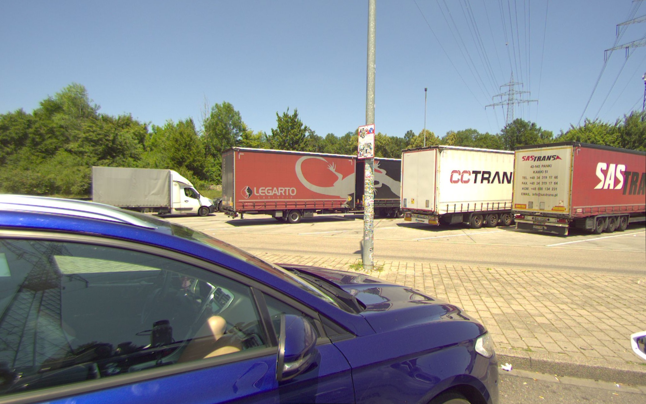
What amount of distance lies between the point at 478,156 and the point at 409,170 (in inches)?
143

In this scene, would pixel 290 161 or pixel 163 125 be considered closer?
pixel 290 161

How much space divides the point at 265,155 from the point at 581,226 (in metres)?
16.0

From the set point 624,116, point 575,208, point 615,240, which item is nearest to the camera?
point 615,240

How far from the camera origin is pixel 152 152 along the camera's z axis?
41.5 metres

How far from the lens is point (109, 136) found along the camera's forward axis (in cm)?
3577

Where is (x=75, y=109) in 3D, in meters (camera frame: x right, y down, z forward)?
(-31.38, -11.47, 41.52)

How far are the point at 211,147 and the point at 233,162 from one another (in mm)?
26602

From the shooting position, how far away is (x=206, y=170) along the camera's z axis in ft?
133

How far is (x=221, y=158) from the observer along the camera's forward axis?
747 inches

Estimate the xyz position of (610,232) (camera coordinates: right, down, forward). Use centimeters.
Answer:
(1323, 126, 1536)

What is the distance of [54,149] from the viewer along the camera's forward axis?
4009 centimetres

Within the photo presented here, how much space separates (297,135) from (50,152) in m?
31.2

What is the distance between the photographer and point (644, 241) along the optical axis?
42.4 feet

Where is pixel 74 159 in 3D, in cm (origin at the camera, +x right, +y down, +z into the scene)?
(-2630, -457, 3476)

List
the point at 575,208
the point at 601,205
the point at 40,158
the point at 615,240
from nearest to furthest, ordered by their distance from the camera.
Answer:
the point at 615,240 < the point at 575,208 < the point at 601,205 < the point at 40,158

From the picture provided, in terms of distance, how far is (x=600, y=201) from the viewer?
15.9 metres

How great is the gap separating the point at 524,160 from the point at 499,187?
2.78m

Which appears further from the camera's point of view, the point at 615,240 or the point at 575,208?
the point at 575,208

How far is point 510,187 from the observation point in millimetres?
16067

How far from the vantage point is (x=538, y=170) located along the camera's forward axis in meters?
15.2

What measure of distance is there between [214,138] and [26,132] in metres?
21.5

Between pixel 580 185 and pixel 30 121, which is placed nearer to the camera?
pixel 580 185
